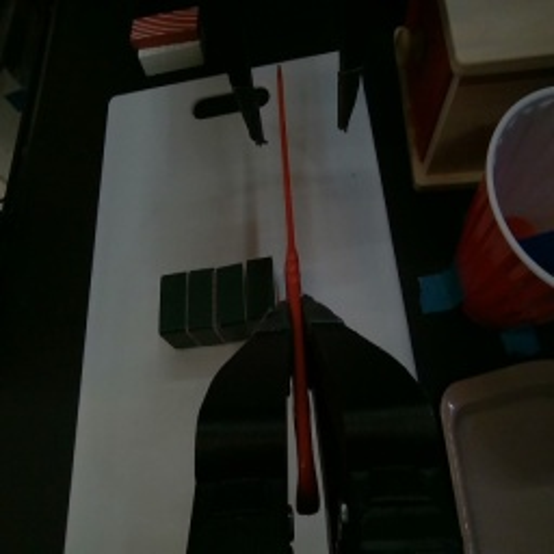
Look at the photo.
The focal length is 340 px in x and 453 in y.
- Which is farther from the spot the photo was taken from, pixel (377, 113) or pixel (479, 520)?
= pixel (377, 113)
- Quick one: depth of the point at pixel (223, 304)? (Unit: centimeters) Digits only.
= 24.4
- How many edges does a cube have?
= Twelve edges
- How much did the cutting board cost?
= Can't tell from the photo.
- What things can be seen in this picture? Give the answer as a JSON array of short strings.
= ["white cutting board", "long thin red tool", "black gripper", "dark green blocks", "red striped and white block", "wooden box", "red container with a white rim", "light-coloured tray", "blue tape"]
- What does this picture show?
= A black gripper holds a long, thin red tool over a white cutting board with dark green blocks on it, while a wooden box, a red container and a tray sit to the right.
